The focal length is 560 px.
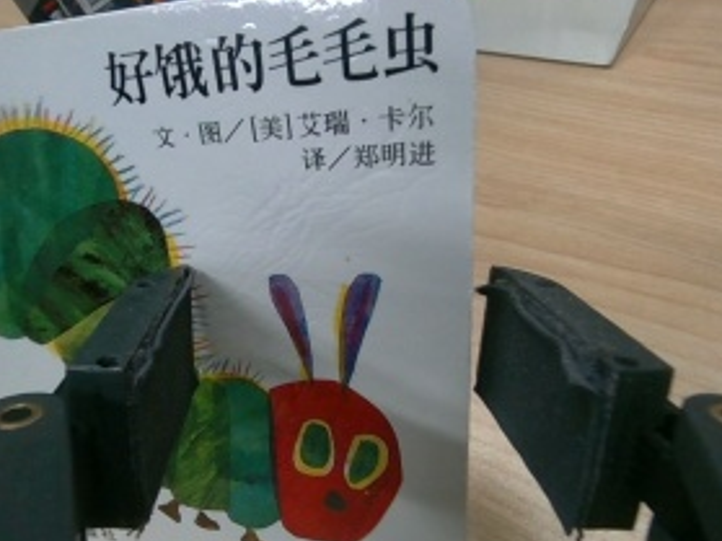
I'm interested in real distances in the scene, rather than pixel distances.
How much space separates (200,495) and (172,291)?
2.15 inches

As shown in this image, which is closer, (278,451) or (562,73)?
(278,451)

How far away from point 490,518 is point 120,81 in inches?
4.94

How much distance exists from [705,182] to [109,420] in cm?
18.8

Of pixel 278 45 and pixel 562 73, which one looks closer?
pixel 278 45

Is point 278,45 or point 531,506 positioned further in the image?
point 531,506

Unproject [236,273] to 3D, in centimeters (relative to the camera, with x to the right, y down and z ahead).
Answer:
(-2.1, 0.0, 9.1)

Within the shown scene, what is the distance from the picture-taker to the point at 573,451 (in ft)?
0.250

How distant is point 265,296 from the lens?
9.1 centimetres

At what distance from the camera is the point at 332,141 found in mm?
82

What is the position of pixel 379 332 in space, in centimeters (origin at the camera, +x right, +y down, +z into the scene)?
(0.3, 1.0, 9.0)

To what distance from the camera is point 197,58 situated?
7.9cm

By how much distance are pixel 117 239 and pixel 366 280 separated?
43 mm

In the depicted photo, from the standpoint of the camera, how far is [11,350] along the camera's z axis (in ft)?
0.367

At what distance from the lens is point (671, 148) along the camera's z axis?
197mm

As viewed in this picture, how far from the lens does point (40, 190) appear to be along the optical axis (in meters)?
0.092

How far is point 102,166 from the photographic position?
8.7cm

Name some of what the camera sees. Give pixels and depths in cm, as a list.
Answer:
- cover [130,182]: 8.8 cm
